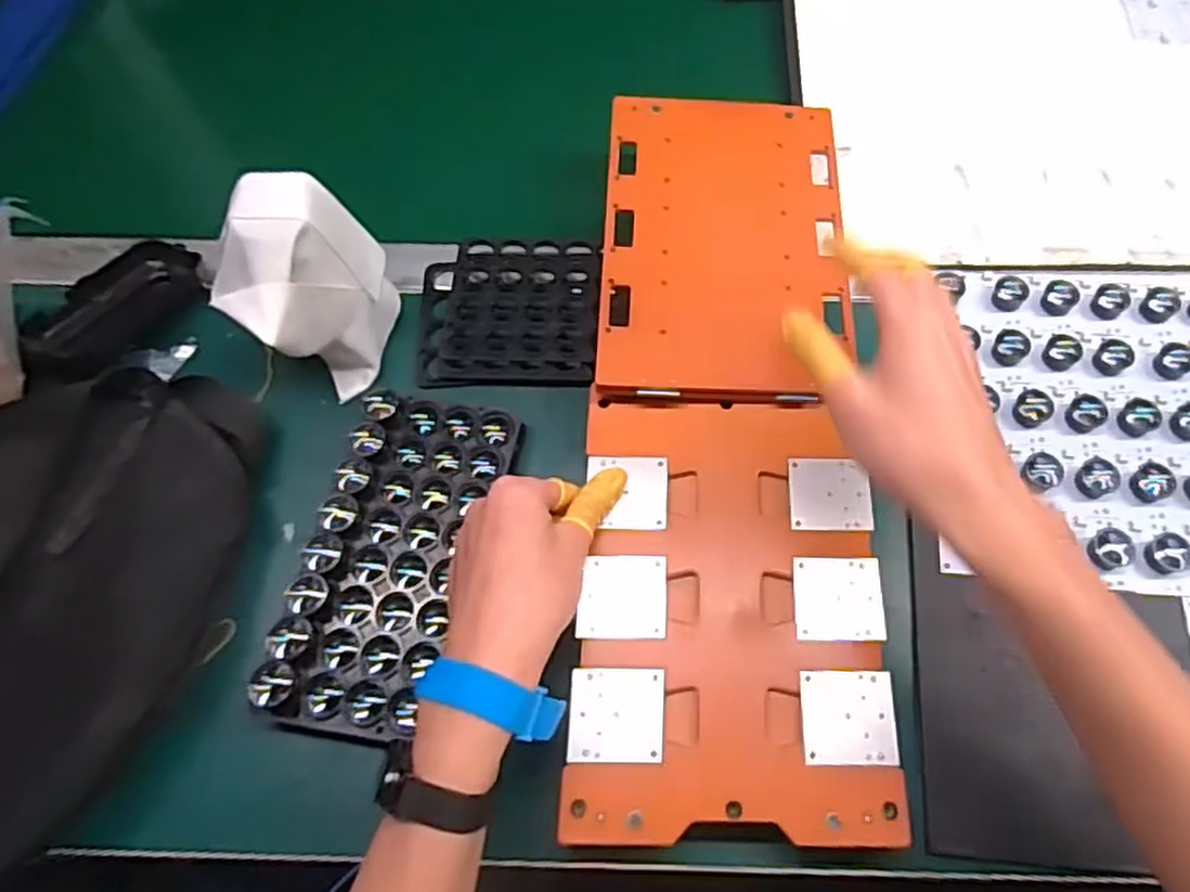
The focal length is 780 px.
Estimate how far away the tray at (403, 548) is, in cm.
45.1
